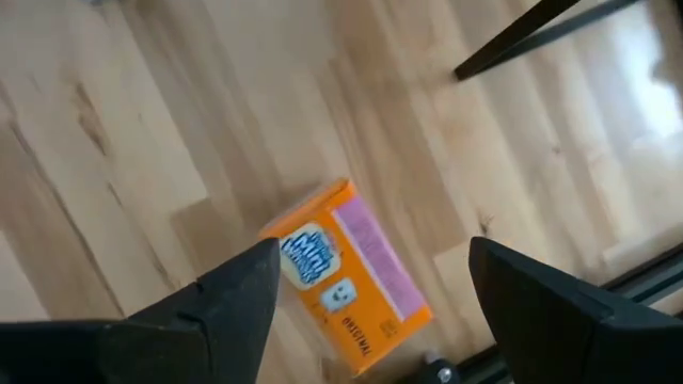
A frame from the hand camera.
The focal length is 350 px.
Please say if the orange box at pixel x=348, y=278 is on the left or right of the tool.
Answer: left
What is the forward (approach-axis) distance from the jaw tips to the orange box, in millimetres? Just the number.
Answer: 21
To get the orange box straight ahead of the gripper, up or down in its camera view?
Answer: down
